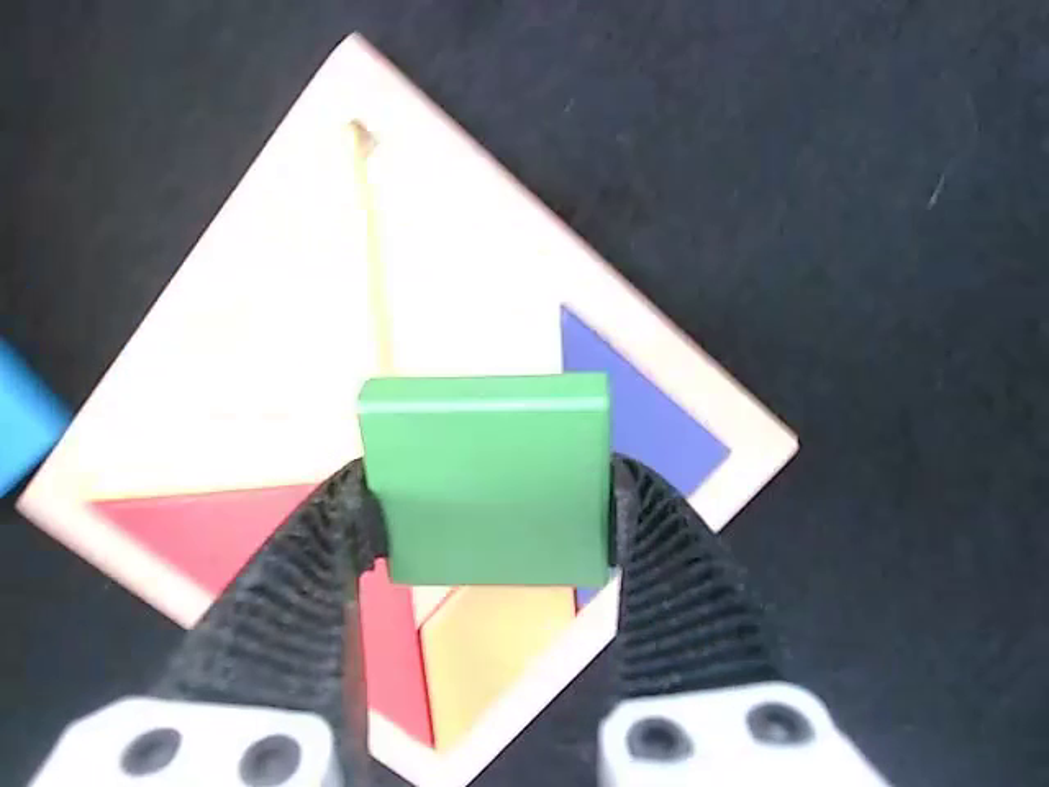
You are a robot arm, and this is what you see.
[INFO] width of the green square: 3.9 centimeters.
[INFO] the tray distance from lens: 15.8 centimeters.
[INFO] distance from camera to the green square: 11.8 centimeters.
